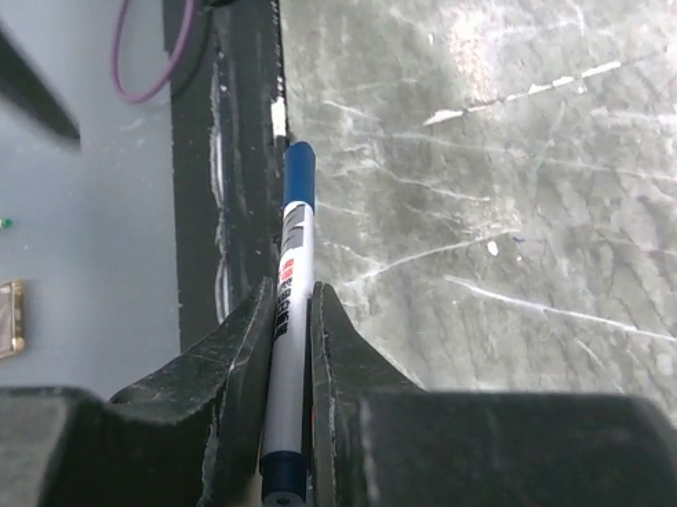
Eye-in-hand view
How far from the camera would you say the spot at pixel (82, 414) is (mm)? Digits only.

34

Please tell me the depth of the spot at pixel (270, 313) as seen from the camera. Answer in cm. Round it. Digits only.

13

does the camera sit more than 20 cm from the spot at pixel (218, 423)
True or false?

false

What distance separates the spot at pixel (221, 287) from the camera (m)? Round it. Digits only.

0.41

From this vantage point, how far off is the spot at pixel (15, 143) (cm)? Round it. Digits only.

60

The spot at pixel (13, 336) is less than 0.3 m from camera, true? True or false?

false

